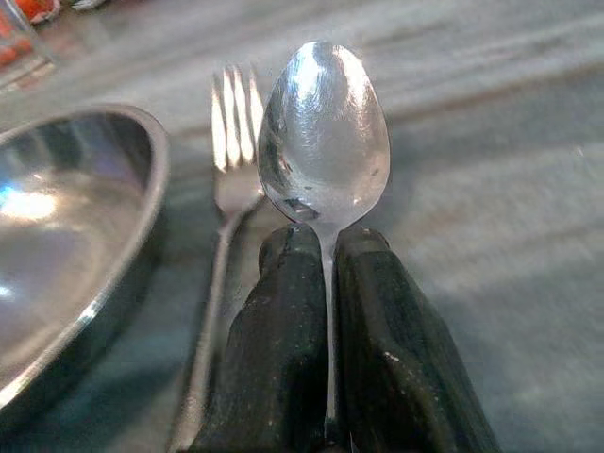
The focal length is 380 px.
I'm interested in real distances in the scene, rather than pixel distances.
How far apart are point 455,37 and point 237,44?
0.425 feet

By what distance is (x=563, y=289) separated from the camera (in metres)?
0.080

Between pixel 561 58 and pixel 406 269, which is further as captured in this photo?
pixel 561 58

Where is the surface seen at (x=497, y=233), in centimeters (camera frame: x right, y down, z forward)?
(4.9, 0.3, 9.4)

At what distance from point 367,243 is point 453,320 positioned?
25mm

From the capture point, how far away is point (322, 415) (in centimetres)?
6.6

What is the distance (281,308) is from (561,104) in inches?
4.39

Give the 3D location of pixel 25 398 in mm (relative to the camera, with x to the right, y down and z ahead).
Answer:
(-60, 39, 84)

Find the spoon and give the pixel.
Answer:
[323,137]

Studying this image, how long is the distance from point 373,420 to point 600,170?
0.289 ft

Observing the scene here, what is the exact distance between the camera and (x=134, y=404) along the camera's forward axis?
0.297ft

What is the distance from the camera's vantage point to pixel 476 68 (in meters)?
0.141

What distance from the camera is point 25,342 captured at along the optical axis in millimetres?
116

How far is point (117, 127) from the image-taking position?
148mm

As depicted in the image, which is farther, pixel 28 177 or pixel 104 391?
pixel 28 177

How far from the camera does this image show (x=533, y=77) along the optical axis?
129 mm

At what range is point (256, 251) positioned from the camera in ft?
0.358

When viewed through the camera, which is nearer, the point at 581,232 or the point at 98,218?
the point at 581,232
